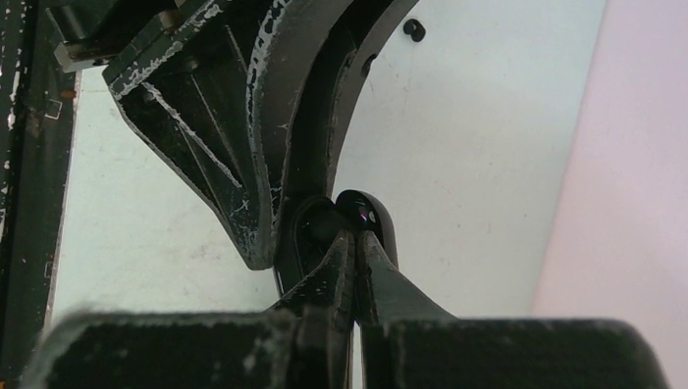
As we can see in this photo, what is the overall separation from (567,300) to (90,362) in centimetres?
79.3

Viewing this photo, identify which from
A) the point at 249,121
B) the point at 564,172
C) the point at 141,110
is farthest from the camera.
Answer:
the point at 564,172

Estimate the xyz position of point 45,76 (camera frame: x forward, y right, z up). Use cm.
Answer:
(29.6, -20.8, 8.2)

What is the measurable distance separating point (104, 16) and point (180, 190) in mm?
268

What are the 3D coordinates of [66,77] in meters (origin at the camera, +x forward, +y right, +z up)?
(0.303, -0.198, 0.084)

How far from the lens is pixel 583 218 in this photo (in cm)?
68.8

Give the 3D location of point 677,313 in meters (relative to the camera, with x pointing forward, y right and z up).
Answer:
(0.574, 0.468, -0.166)

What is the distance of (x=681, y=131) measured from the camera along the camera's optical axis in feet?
1.918

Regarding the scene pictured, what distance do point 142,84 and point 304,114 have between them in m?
0.050

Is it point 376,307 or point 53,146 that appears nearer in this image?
point 376,307

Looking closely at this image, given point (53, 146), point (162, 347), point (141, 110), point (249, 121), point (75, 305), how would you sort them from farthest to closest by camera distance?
point (75, 305) → point (53, 146) → point (141, 110) → point (249, 121) → point (162, 347)

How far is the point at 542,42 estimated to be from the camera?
0.601 meters

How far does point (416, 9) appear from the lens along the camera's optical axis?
1.508ft

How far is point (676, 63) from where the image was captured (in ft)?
1.949

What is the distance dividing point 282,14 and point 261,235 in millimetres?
85

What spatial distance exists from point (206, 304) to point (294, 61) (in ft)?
1.136

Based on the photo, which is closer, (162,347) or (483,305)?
(162,347)

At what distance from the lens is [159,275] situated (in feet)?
1.209

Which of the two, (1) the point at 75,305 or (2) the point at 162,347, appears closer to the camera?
(2) the point at 162,347

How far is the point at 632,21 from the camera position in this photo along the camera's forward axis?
0.645 meters

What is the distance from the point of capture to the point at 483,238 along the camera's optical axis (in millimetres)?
621

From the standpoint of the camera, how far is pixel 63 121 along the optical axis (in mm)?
309

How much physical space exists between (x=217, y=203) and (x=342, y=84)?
2.46 inches
